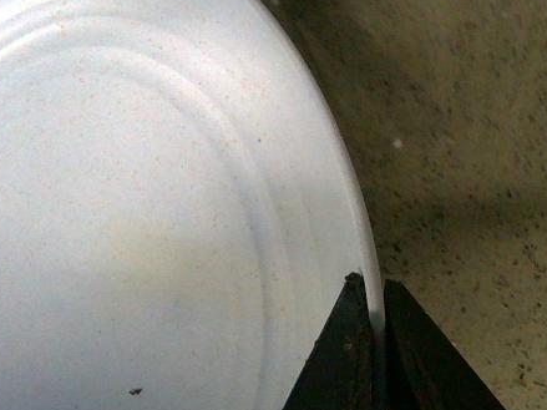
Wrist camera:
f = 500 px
Pixel 479,163 is more remote from the camera than the light blue plate located at 110,192 by 5.9 cm.
From where the picture was taken, pixel 42,161 is about 15.8 cm away.
Of the pair pixel 74,334 and pixel 505,77, the one farther out is pixel 505,77.
From where the picture was taken, pixel 82,325 is about 14.7 cm away.
From the look of it, pixel 295,257 is 12.1 cm from the camera.
Pixel 239,42 appears at a camera distance of 12.0 cm.
